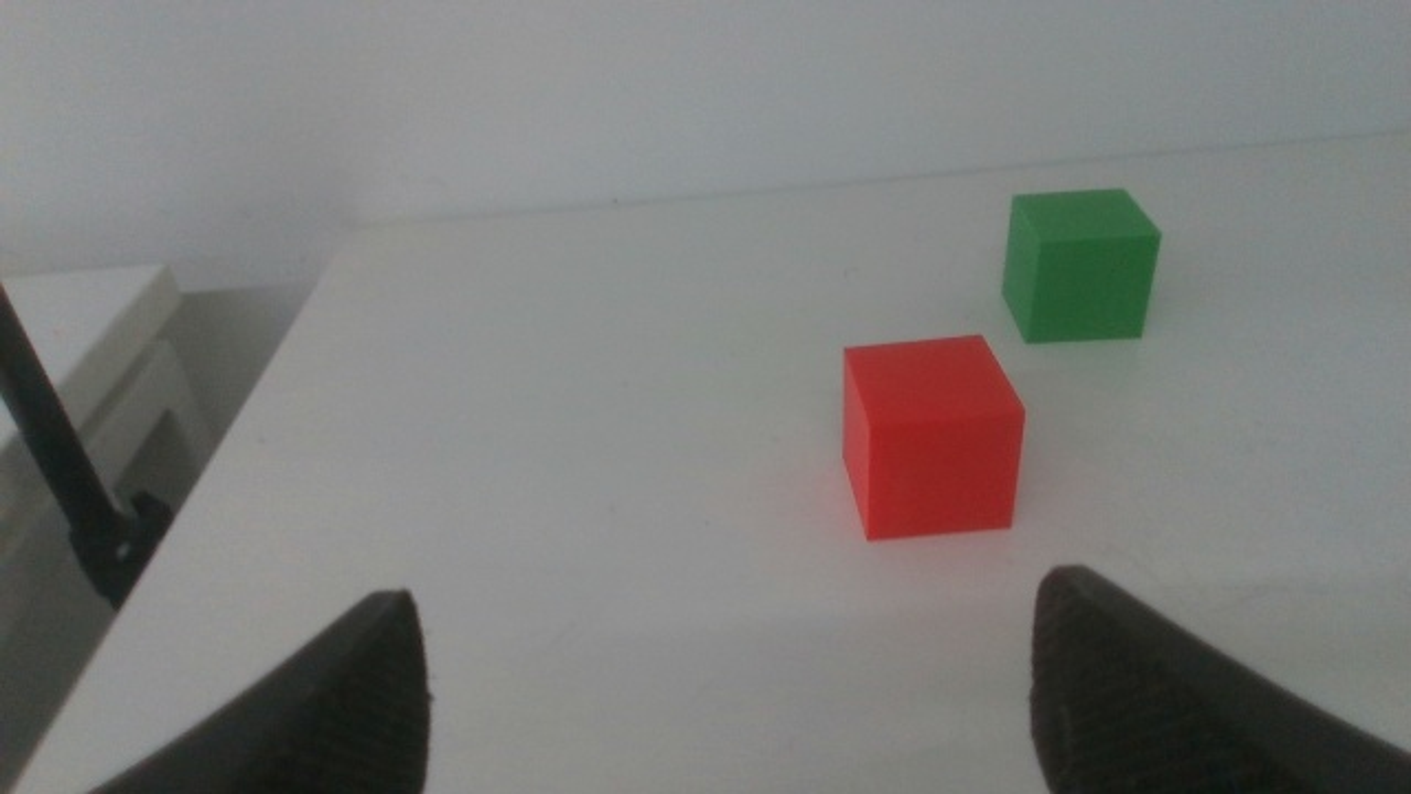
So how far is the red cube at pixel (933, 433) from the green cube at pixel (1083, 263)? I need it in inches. 6.2
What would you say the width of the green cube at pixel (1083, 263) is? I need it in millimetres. 66
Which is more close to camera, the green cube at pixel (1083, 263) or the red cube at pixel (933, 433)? red cube
